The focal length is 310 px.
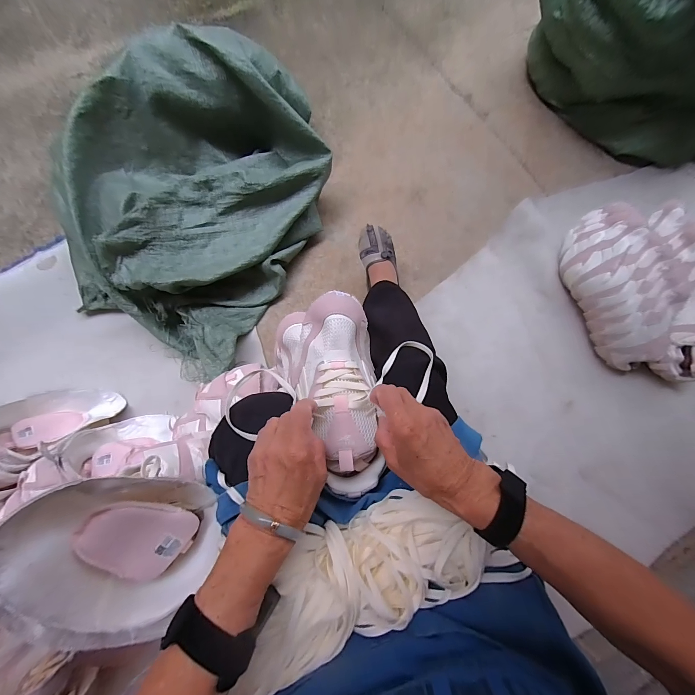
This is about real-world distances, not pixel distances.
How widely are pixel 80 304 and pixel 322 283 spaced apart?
0.640m

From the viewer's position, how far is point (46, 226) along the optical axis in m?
0.919

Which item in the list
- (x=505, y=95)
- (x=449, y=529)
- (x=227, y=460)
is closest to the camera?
(x=449, y=529)

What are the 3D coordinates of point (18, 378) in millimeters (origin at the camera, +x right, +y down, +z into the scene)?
(-807, 77, 768)

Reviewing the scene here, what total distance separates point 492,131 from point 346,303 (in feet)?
3.257

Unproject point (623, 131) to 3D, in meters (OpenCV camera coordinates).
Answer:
(0.843, -0.661, 0.960)

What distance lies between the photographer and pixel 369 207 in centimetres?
92.1

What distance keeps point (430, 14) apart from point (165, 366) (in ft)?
5.252

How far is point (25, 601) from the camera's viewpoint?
11.02 inches

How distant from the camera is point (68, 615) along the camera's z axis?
0.312 metres

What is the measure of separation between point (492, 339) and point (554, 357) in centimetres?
15.9

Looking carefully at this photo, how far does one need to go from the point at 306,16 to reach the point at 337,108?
1.666ft

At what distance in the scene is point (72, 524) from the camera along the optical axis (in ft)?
1.053

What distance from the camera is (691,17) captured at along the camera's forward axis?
701mm

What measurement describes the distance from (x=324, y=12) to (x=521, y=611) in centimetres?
179.6

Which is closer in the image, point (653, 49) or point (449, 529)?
point (449, 529)

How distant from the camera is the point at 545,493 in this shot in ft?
2.374

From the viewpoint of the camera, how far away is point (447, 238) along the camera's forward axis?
891 millimetres

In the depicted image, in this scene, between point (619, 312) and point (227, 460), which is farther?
point (619, 312)

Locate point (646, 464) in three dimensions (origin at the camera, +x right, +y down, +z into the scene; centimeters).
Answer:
(71.1, 27.7, 74.5)

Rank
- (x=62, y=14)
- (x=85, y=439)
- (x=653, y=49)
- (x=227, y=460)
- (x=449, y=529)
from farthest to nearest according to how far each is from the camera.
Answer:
(x=62, y=14), (x=653, y=49), (x=85, y=439), (x=227, y=460), (x=449, y=529)

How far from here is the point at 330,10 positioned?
119.9 cm

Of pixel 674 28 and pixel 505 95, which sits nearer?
pixel 674 28
